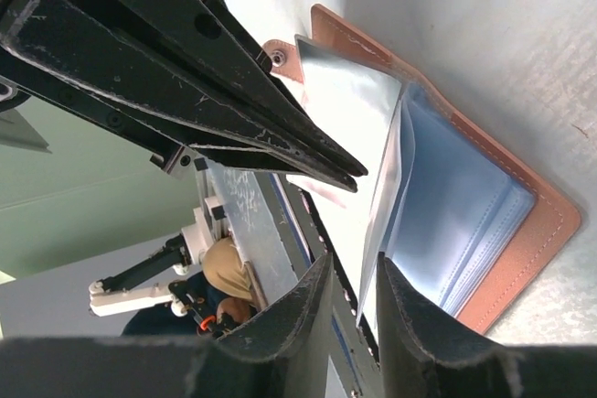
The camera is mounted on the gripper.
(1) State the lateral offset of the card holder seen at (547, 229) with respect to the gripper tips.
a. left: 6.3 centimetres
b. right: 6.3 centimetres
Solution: b
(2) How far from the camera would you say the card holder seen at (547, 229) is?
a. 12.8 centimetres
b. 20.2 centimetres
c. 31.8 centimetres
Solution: a
